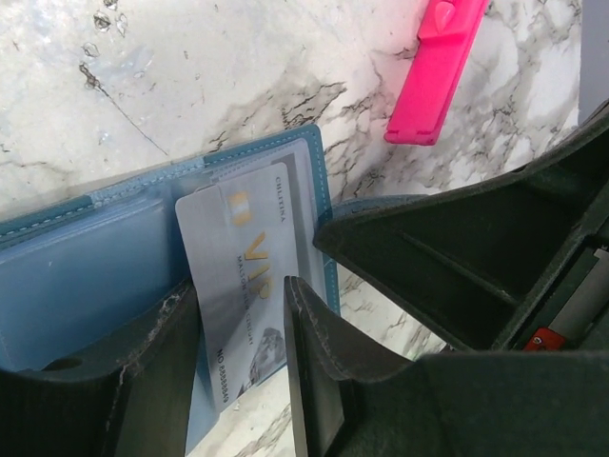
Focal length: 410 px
If the image is split into two equal columns numbered 0 and 1 from the right, which holds the pink plastic bar, column 1 or column 0?
Answer: Column 0.
To separate the pink plastic bar from the white VIP credit card at (236, 221) by inserting the gripper between them, on which side of the white VIP credit card at (236, 221) does it enter in the image, left or right?
Answer: Right.
